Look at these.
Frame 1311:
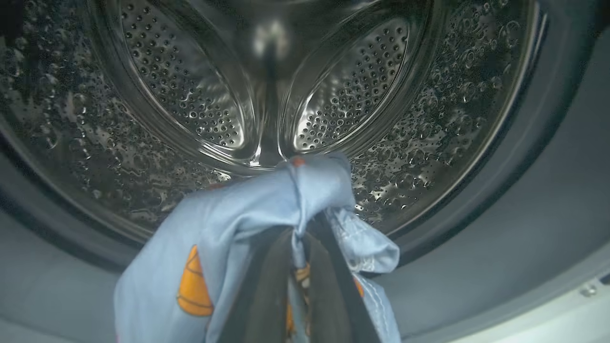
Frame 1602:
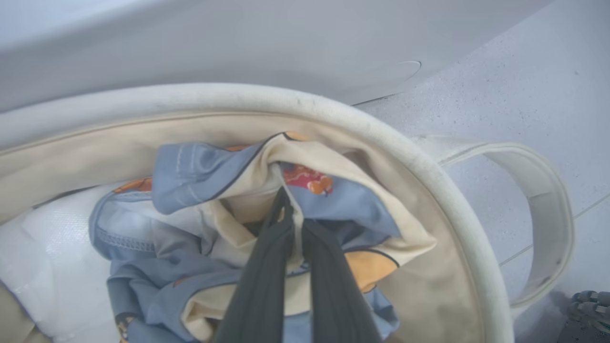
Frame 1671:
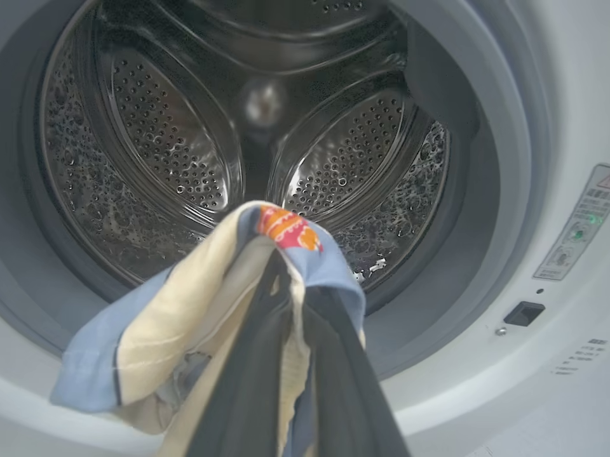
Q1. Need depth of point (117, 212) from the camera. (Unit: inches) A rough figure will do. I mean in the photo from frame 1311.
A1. 9

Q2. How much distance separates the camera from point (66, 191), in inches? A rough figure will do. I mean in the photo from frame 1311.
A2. 7

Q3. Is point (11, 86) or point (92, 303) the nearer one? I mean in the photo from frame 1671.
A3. point (11, 86)

